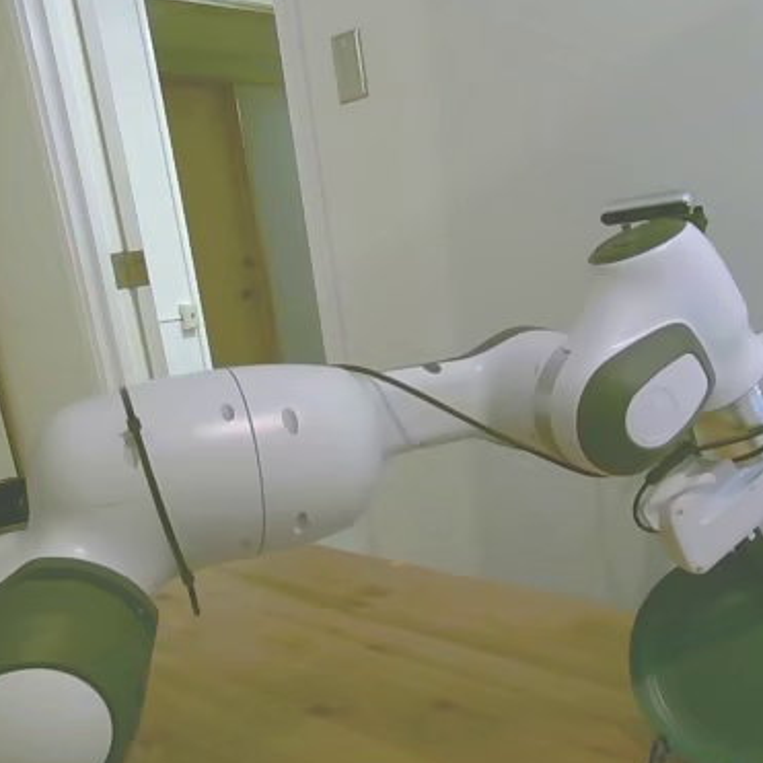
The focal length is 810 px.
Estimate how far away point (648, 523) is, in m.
0.619
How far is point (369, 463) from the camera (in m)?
0.469
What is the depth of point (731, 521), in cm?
62.2
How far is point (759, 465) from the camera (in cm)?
62.0
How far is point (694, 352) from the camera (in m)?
0.524
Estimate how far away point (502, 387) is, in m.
0.596
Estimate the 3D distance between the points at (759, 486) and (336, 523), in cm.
35.1
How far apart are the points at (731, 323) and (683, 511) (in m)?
0.145
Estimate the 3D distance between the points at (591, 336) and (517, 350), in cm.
7.7
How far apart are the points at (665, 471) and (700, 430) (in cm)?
4.2
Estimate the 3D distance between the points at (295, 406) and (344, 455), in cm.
3.8
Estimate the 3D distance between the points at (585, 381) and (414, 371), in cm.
12.9
